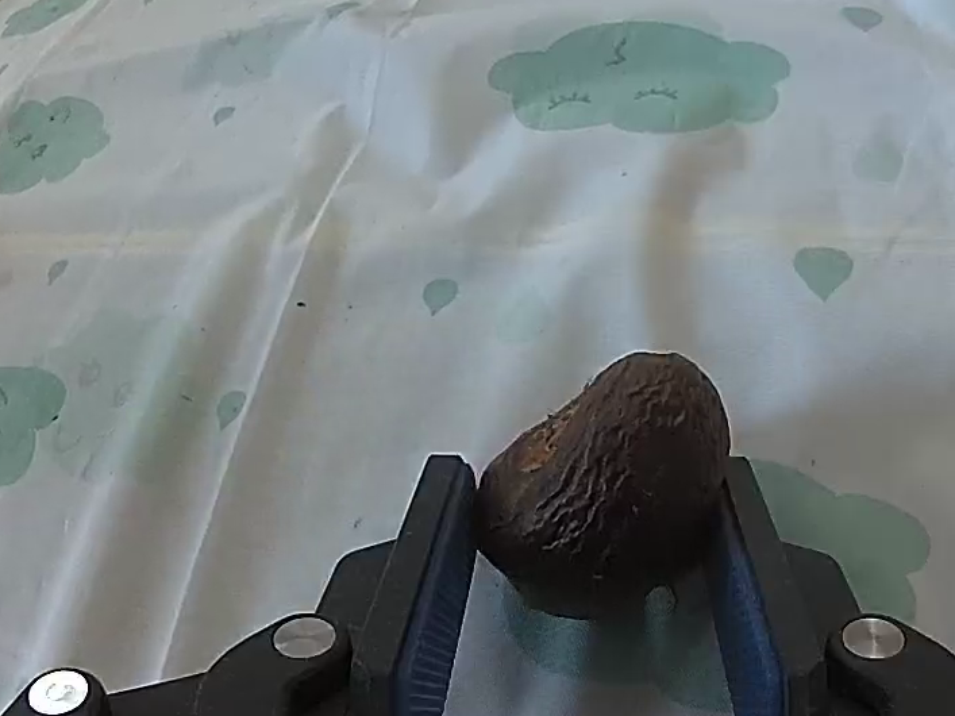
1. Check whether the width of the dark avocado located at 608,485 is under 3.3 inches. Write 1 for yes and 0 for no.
1
